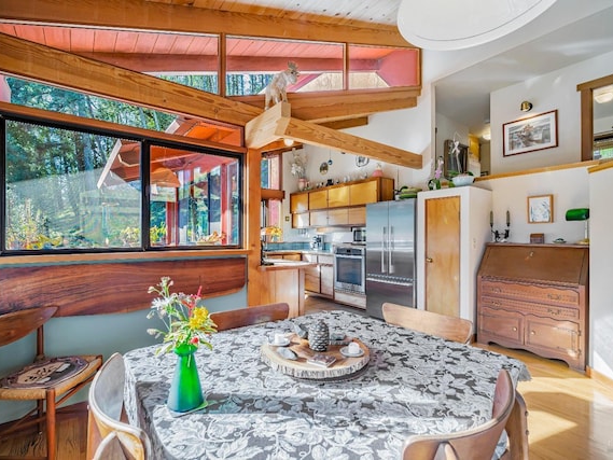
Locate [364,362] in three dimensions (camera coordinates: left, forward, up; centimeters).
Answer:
(-22, 118, -50)

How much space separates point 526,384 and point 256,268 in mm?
2566

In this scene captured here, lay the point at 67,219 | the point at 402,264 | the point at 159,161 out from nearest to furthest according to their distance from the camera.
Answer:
1. the point at 67,219
2. the point at 159,161
3. the point at 402,264

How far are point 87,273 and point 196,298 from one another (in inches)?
64.2

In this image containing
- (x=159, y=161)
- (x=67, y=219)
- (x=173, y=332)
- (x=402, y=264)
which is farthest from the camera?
(x=402, y=264)

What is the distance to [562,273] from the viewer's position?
312cm

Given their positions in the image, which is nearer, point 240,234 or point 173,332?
point 173,332

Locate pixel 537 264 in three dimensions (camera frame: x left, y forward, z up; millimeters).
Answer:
(-2410, 3341, -361)

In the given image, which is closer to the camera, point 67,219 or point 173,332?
point 173,332

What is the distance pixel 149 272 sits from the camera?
2429 mm

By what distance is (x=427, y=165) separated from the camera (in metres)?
4.58

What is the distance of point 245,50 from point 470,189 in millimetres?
2916

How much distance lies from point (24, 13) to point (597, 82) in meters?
5.45

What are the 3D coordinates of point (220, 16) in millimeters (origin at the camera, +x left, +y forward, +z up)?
(784, 2836, 1934)

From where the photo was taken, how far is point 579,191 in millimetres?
3412

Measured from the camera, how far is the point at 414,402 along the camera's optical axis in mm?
953

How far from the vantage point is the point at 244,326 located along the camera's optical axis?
1.76 meters

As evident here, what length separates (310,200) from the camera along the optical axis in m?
6.45

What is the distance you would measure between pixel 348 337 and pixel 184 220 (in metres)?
1.88

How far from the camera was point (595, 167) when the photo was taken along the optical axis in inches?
112

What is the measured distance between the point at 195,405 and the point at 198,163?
2.32 meters

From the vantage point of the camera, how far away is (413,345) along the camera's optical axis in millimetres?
1437

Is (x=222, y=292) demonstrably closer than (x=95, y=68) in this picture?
No
